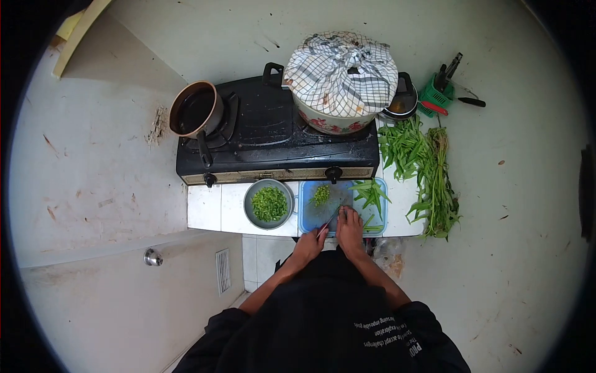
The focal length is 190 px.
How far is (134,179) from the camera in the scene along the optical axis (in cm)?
41.2

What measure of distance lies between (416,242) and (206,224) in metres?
0.99

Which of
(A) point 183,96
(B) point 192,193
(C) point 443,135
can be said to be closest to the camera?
(A) point 183,96

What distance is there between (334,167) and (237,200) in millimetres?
371

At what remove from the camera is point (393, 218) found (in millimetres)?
626

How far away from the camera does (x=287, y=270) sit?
0.49 metres

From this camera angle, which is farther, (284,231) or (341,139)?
(284,231)

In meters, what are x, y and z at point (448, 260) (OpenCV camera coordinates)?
(0.566, 0.259, 0.548)

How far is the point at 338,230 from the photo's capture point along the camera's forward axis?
580mm

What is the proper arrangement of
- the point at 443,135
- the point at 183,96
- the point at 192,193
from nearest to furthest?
the point at 183,96
the point at 443,135
the point at 192,193

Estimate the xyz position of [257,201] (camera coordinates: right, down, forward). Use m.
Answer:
(-0.151, 0.027, 0.634)

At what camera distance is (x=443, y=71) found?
405 millimetres

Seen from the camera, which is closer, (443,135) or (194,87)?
(194,87)

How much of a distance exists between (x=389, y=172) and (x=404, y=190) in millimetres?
88

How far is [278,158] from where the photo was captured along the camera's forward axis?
555 mm

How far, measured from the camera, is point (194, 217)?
2.289ft

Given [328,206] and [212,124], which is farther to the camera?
[328,206]

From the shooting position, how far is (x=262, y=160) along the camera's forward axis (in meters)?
0.56

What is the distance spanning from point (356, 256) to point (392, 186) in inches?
11.58

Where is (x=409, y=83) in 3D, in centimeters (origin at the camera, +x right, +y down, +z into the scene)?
(26.7, -27.6, 36.4)

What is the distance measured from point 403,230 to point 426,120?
0.47 meters

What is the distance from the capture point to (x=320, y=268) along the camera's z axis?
49.6cm

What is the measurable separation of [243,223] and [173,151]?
39.5 centimetres
